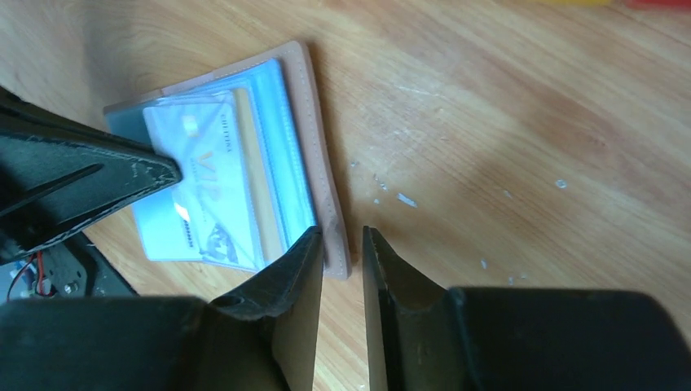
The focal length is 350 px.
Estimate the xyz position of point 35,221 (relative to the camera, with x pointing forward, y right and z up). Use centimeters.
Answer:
(17.3, -15.4, -1.4)

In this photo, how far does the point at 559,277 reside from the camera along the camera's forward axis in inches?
4.79

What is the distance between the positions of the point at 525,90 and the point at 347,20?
0.07m

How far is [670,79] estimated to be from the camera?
94mm

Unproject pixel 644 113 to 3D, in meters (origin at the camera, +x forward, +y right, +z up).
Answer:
(0.098, 0.086, 0.023)

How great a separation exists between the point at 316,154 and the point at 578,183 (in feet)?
0.31

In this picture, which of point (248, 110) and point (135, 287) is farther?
point (135, 287)

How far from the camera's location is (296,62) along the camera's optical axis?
0.463ft

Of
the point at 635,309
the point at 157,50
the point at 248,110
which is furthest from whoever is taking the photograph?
the point at 157,50

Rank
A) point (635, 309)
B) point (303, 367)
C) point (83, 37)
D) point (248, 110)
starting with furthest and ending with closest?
1. point (83, 37)
2. point (248, 110)
3. point (303, 367)
4. point (635, 309)

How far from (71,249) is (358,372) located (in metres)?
0.27

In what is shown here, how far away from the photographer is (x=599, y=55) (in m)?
0.10

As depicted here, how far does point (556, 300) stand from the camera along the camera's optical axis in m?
0.03

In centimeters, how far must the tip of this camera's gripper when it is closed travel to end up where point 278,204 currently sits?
3.1

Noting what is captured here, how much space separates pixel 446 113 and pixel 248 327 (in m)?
0.10

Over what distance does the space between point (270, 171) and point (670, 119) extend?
0.14 metres

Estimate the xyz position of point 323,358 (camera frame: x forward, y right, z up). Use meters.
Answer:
(0.193, -0.010, -0.091)

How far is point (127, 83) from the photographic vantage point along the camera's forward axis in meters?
0.21

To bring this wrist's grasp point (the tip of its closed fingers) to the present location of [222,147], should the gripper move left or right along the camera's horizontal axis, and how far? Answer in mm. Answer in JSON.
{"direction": "left", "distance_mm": 52}

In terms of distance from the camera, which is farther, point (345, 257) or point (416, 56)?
point (345, 257)

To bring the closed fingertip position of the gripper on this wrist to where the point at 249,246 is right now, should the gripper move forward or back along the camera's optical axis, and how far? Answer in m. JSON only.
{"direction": "forward", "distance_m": 0.034}

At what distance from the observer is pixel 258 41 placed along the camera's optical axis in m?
0.15

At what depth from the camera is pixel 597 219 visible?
0.11 meters

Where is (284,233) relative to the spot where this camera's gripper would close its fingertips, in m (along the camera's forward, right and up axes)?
(0.019, -0.021, -0.001)

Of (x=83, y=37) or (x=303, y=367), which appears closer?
(x=303, y=367)

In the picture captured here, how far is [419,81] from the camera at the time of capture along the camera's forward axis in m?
0.13

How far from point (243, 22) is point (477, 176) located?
0.396ft
